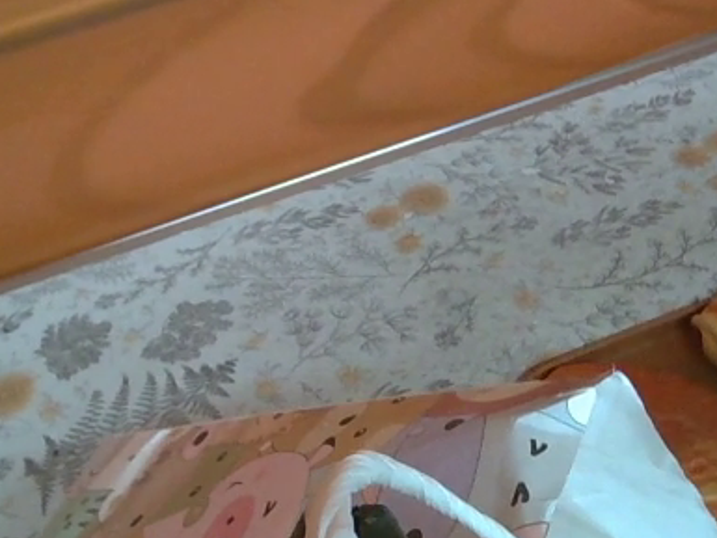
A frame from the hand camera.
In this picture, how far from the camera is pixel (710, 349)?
44.4 cm
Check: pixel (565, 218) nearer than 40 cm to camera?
No
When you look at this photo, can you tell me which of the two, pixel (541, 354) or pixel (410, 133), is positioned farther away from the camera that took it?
Pixel (410, 133)
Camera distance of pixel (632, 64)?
72.5 cm
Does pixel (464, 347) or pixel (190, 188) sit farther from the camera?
Pixel (190, 188)
